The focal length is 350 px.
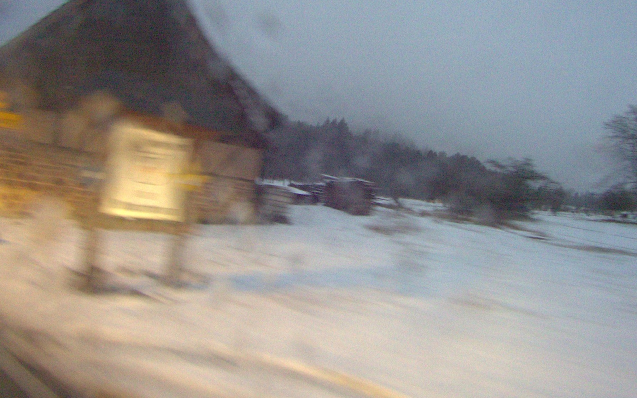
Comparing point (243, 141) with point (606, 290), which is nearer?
point (606, 290)

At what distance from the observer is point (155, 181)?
5122 mm

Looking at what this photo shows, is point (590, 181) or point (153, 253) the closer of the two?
point (153, 253)

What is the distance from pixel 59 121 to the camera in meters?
10.7

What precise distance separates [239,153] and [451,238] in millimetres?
7461

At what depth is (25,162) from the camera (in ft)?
34.5

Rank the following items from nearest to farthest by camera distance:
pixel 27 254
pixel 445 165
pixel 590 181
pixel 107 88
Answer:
pixel 107 88, pixel 27 254, pixel 445 165, pixel 590 181

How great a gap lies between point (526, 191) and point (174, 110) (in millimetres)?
36068

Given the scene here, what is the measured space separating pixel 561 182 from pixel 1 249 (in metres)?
40.0

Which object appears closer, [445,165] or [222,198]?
[222,198]

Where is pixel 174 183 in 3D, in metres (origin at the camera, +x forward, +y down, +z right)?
(5.26, -0.21, -2.17)

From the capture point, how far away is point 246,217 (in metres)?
12.5

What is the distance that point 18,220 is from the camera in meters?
10.1

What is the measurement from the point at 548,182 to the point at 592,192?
22.7 metres

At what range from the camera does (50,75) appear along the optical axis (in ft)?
34.9

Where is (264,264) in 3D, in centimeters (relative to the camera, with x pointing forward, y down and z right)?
(644, 118, -100)

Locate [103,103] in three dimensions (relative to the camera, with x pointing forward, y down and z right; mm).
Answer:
(4439, -1154, -2698)

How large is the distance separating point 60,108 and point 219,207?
5.45 m

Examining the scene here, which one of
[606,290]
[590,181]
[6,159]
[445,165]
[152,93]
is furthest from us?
[590,181]

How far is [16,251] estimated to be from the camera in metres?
6.41

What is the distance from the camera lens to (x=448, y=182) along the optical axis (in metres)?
26.7

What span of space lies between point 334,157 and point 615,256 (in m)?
47.4

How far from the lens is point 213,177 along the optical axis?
39.8 ft
